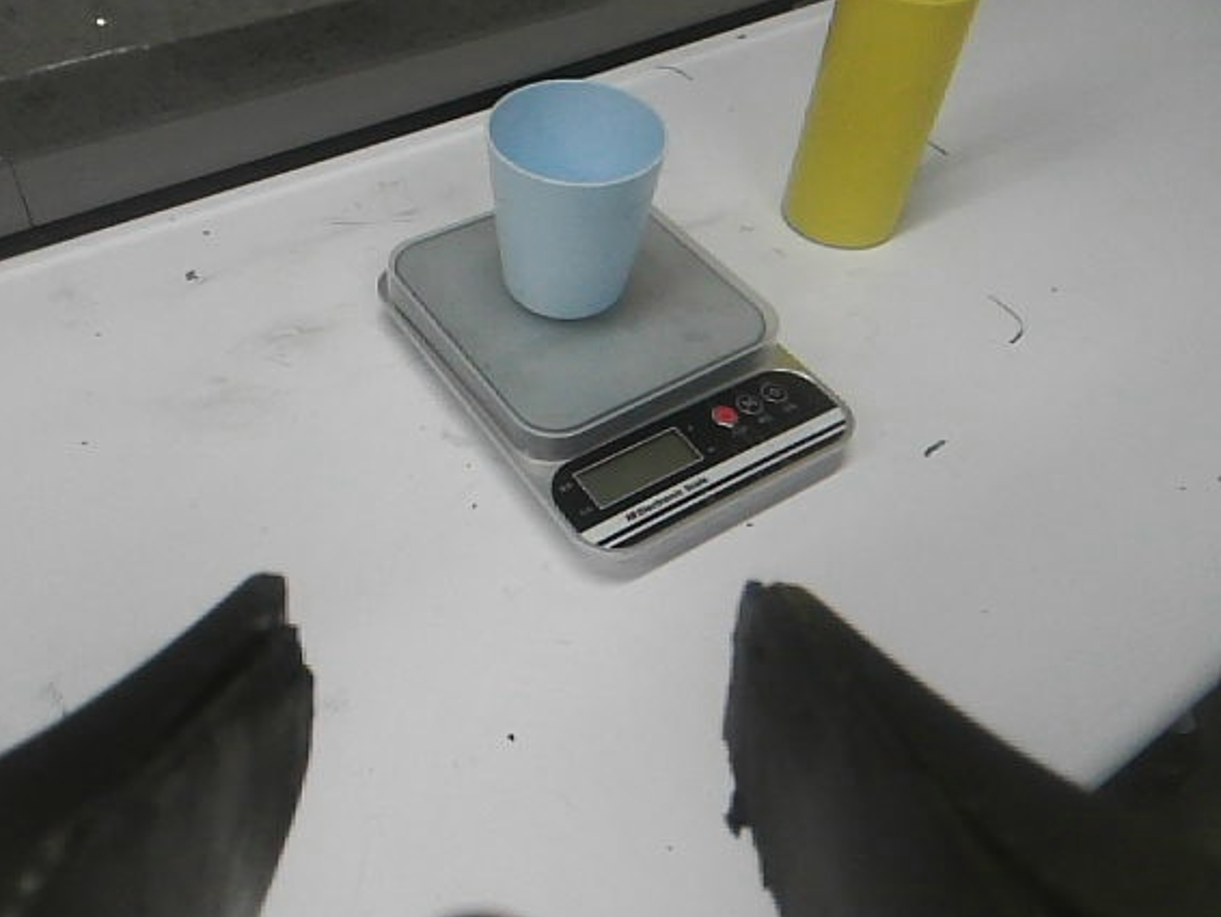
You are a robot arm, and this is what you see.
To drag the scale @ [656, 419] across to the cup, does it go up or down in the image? Up.
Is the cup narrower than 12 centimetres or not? Yes.
